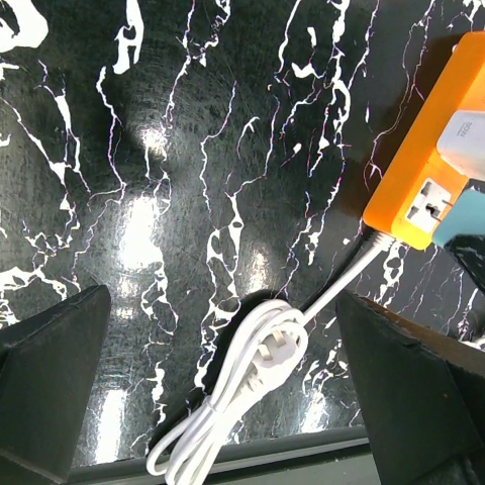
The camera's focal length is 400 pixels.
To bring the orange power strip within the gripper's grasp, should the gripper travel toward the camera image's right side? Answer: yes
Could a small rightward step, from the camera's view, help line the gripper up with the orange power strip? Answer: yes
